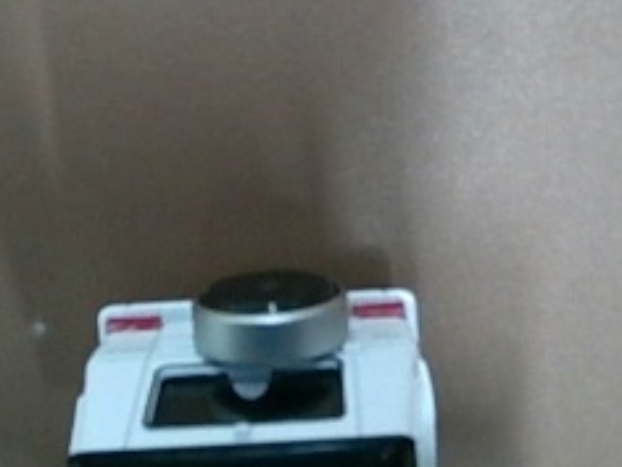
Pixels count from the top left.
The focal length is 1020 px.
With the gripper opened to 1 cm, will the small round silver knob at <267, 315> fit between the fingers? no
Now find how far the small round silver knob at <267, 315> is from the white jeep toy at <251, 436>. Straight line: 1.7 cm.
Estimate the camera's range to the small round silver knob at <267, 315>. The camera is 14.4 cm from the small round silver knob at <267, 315>.
